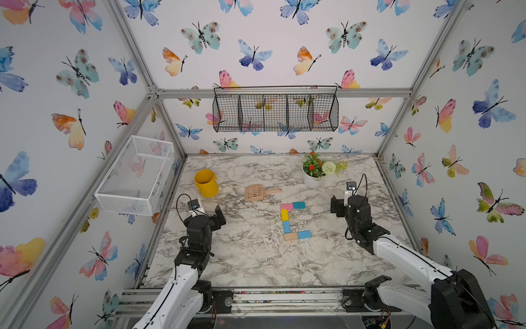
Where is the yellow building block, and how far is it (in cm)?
(284, 215), 97.2 cm
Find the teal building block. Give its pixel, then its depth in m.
(296, 205), 1.010 m
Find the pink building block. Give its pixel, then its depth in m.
(288, 206), 1.006 m
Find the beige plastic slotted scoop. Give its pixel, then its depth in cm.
(253, 192), 105.0 cm
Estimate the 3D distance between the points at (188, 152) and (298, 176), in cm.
69.2
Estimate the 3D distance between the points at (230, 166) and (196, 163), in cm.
20.4
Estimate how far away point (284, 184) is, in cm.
110.1
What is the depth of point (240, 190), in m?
1.076
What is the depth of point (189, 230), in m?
0.606
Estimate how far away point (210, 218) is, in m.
0.741
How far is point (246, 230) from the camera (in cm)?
93.2
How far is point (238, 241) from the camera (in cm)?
90.5
